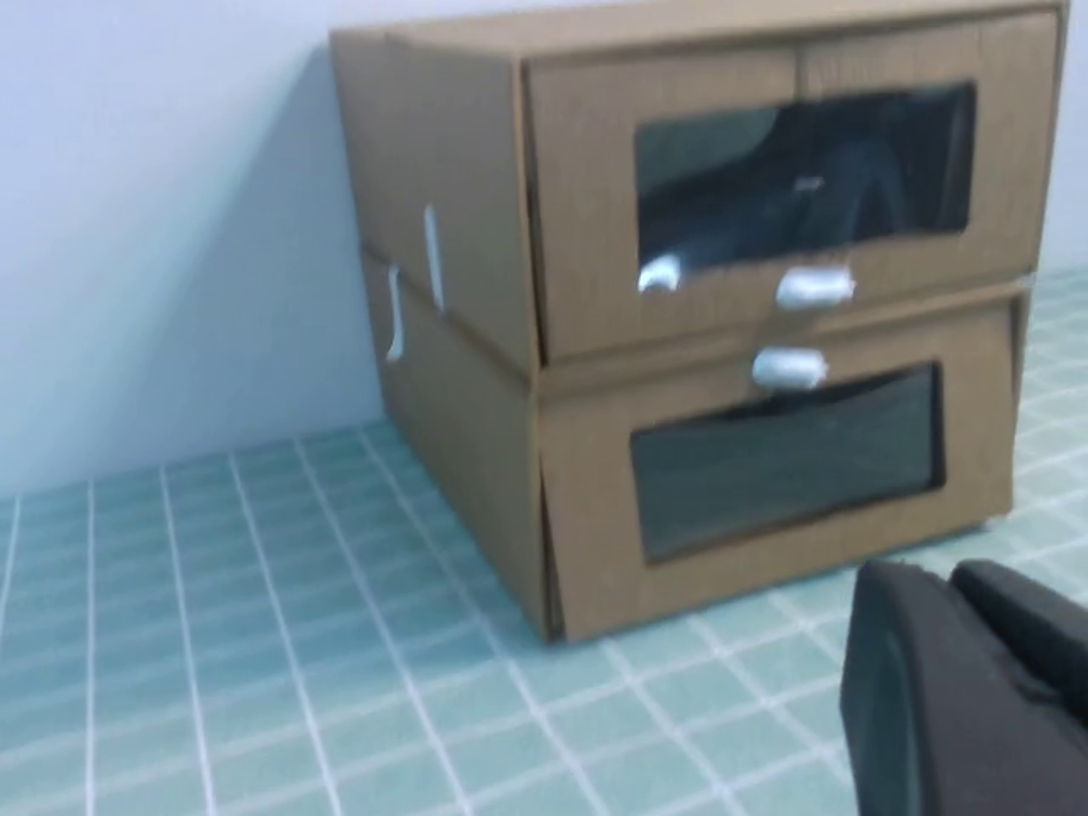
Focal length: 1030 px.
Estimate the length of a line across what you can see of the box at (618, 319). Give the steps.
Physical size ~ 36.5 cm
Edge pixels: (377, 342), (1029, 281)
Size in the image = sqrt((1029 - 377)**2 + (342 - 281)**2) = 655 px
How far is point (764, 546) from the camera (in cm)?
47.9
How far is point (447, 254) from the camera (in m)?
0.477
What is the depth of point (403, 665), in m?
0.456
